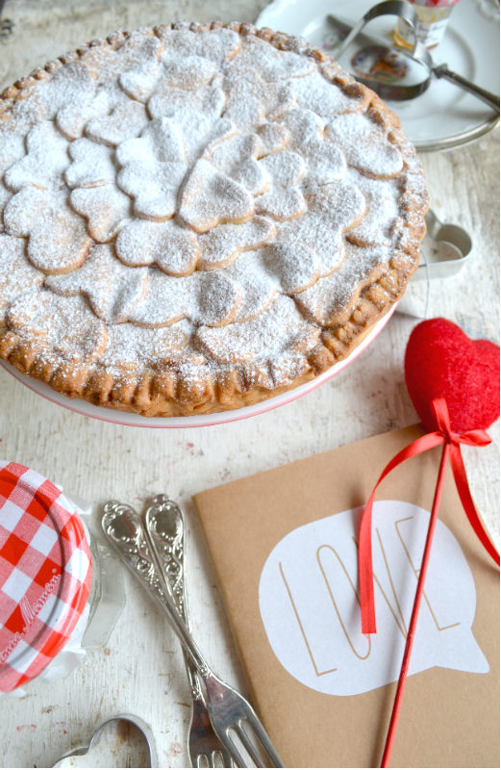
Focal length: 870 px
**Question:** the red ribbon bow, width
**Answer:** about 56 mm

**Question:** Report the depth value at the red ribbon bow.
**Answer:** about 349 mm

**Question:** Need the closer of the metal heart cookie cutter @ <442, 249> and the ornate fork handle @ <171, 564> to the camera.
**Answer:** the ornate fork handle

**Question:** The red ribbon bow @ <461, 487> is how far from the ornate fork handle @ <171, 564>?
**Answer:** about 119 mm

